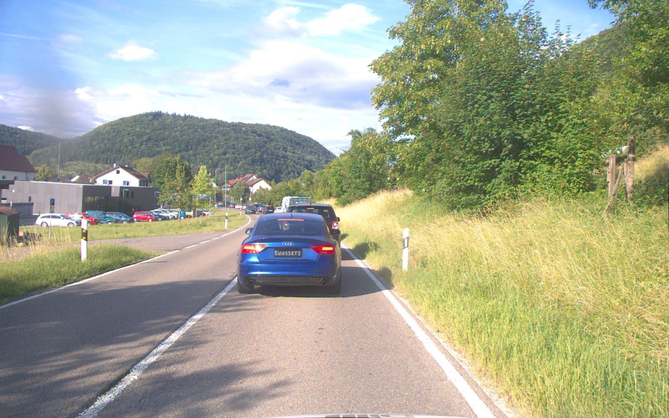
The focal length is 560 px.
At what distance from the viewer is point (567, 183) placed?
18.2m

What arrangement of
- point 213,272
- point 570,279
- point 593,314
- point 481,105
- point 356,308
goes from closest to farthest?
point 593,314
point 570,279
point 356,308
point 213,272
point 481,105

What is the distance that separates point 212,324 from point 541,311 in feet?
13.5

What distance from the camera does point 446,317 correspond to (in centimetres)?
727

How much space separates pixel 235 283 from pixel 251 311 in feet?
9.88

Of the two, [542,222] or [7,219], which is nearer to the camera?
[542,222]

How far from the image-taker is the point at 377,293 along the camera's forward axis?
10.1 m

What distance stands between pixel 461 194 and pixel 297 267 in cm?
1326

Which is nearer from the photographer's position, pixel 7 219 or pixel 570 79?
pixel 570 79

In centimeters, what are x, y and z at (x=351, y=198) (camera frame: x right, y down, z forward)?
(128, -73, 6060)

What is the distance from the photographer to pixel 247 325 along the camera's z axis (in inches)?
282

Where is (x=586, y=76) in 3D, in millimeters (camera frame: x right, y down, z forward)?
(8374, -4192, 19075)

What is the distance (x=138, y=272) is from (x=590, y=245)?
9268mm

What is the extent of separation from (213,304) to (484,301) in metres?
4.17

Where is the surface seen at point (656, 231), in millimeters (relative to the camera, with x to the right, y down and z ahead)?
(4810, 376, 8547)

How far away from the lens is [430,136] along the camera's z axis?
926 inches

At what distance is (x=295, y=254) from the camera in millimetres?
9150

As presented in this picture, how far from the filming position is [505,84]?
19327 millimetres

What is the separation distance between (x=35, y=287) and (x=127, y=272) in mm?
2894

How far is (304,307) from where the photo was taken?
8.65m

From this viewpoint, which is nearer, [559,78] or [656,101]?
[656,101]

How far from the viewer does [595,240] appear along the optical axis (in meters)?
9.61

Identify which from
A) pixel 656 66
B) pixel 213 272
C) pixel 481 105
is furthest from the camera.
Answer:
pixel 481 105
